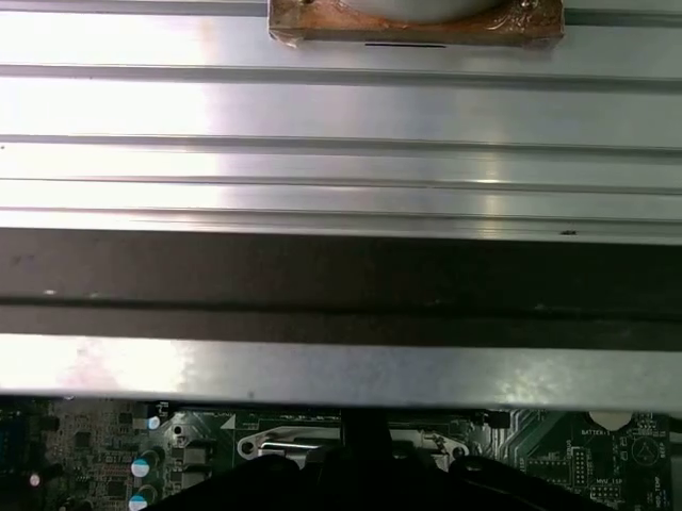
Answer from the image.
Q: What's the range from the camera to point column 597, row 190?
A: 23.3 cm.
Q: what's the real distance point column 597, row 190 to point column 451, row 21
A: 12.2 cm.
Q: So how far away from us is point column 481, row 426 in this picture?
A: 18.9 cm.
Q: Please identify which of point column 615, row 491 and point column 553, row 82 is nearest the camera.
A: Point column 615, row 491.
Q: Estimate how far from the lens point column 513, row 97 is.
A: 23.2 cm.
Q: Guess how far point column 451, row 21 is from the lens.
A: 22.3 cm.
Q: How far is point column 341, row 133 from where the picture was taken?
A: 23.2 cm.
